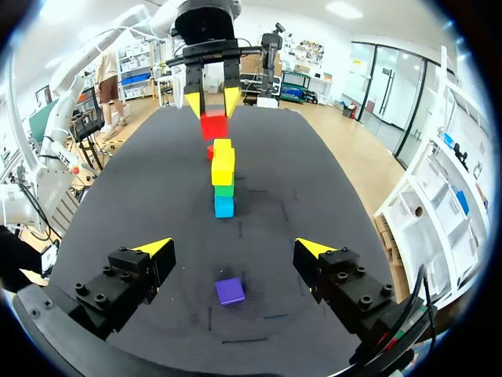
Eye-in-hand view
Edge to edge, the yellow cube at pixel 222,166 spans 0.032 m.
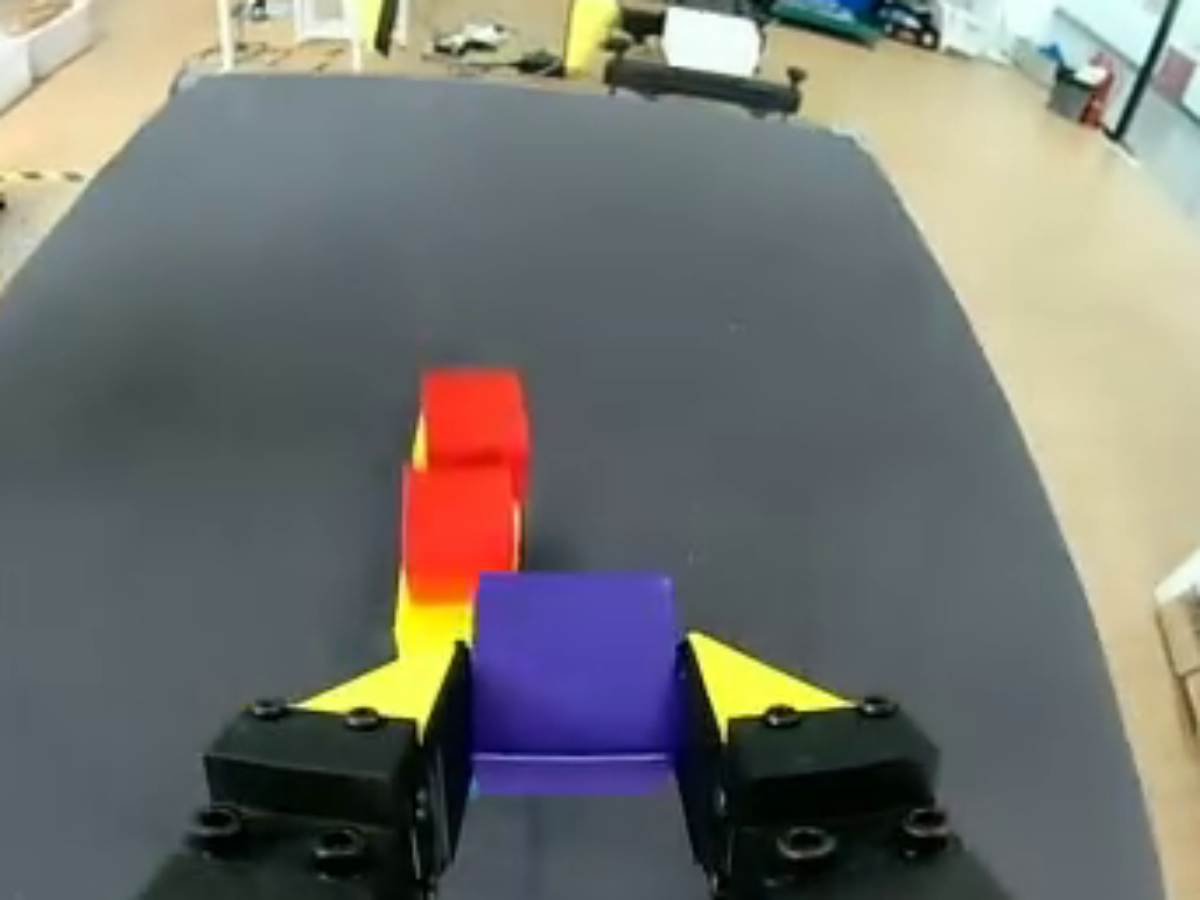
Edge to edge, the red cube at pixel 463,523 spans 0.030 m.
